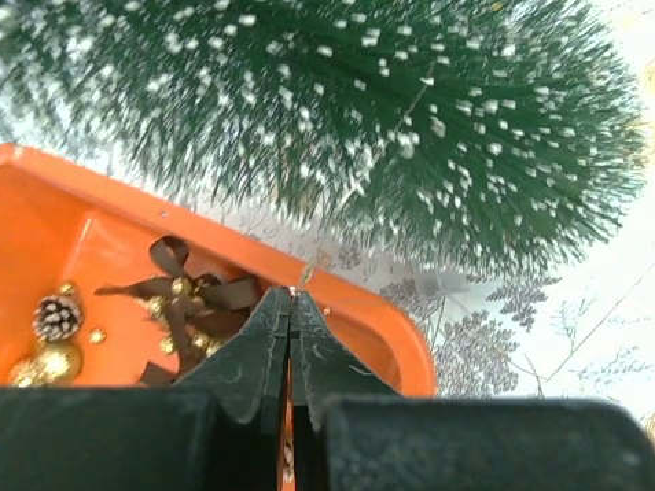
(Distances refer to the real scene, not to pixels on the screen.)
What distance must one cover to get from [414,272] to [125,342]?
0.25m

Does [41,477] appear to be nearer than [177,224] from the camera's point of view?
Yes

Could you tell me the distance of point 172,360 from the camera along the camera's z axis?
429 mm

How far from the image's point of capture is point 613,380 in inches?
13.12

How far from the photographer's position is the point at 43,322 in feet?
1.44

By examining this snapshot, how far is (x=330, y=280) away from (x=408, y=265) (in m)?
0.11

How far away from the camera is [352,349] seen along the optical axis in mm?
100

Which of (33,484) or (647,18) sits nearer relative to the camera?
(33,484)

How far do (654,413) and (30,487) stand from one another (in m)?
0.04

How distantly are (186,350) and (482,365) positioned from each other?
0.657ft

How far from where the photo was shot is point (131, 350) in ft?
1.46

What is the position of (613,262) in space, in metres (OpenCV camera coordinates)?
(0.176, 0.010, 0.339)

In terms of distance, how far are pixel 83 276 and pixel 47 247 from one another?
0.130 ft

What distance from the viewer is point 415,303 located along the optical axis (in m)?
0.38

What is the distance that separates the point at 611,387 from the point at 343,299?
0.18 m

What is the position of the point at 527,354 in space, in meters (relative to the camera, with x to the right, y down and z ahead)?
(0.128, 0.070, 0.351)

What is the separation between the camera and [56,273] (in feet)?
1.55

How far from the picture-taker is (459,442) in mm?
38

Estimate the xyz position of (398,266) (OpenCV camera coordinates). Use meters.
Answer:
(0.050, 0.015, 0.383)

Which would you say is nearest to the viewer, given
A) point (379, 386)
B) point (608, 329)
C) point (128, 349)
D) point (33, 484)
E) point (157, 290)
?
point (33, 484)

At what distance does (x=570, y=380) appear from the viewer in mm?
341

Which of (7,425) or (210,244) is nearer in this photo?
(7,425)

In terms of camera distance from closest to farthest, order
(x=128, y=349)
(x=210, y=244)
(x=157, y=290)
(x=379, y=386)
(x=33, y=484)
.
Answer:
(x=33, y=484)
(x=379, y=386)
(x=210, y=244)
(x=157, y=290)
(x=128, y=349)
